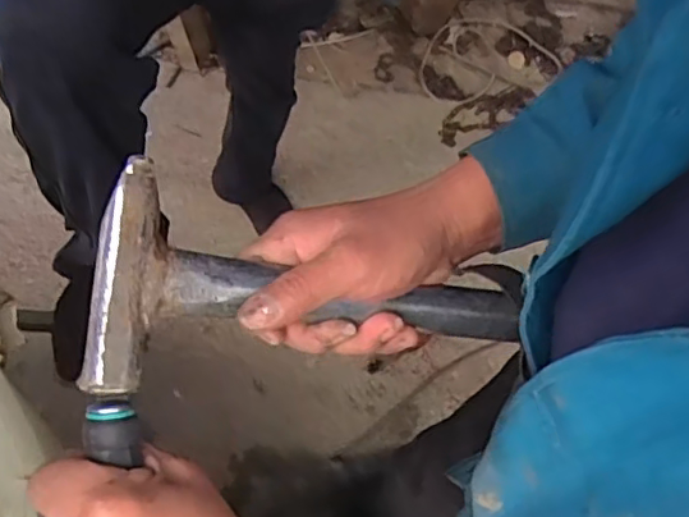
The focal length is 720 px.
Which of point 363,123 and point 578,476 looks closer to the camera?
point 578,476

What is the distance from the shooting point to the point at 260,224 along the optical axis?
5.414 feet

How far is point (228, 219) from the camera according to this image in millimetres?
1628

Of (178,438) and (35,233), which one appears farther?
(35,233)

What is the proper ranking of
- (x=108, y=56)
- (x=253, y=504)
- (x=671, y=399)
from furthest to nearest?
(x=253, y=504)
(x=108, y=56)
(x=671, y=399)

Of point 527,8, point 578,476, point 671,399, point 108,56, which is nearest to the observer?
point 671,399

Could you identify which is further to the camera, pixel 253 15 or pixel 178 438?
pixel 178 438

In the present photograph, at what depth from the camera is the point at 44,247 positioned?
64.81 inches

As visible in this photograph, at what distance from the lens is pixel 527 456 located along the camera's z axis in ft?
1.026

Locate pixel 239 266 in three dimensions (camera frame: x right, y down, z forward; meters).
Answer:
(-0.058, 0.005, 0.400)

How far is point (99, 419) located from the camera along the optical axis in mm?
365

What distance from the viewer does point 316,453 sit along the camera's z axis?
145.0 cm

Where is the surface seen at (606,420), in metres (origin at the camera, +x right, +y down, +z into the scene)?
(0.099, 0.061, 0.274)

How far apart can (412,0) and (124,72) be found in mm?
1271

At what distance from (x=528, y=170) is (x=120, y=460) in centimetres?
27.9

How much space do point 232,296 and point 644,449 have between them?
22.3 cm

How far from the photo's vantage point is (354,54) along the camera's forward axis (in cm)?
196.1

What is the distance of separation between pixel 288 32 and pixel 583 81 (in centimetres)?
71.7

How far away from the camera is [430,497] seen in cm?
87.8

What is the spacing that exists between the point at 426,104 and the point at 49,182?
118.0 centimetres

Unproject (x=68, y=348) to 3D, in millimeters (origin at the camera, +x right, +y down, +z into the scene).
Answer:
(-338, 110, 886)

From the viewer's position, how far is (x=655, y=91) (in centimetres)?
22.7

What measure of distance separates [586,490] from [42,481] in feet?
0.823
